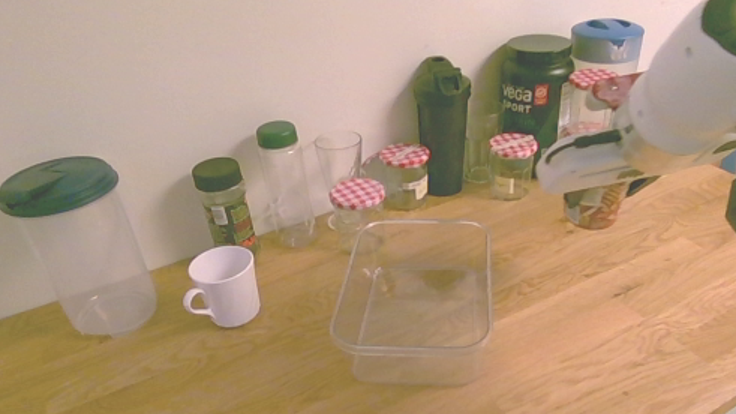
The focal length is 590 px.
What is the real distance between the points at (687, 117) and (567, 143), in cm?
11.1
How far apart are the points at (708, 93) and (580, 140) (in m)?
0.13
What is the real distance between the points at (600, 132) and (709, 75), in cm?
15.3
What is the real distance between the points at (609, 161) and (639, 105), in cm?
7.1
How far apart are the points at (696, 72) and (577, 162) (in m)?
0.15
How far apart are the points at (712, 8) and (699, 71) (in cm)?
4.0
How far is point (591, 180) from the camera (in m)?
0.58
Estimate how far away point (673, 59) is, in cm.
42.2
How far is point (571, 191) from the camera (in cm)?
60.2
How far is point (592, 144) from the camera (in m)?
0.53
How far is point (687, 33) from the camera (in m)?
0.41
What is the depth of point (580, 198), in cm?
66.1
